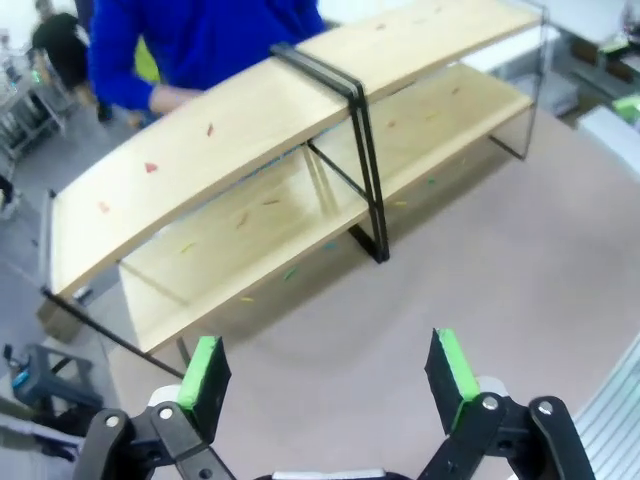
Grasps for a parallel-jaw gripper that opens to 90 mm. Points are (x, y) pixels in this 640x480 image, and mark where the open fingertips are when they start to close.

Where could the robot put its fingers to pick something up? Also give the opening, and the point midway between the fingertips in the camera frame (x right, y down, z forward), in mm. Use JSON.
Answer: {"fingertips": [[296, 79], [334, 63]], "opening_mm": 55, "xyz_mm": [-7, -221, 424]}

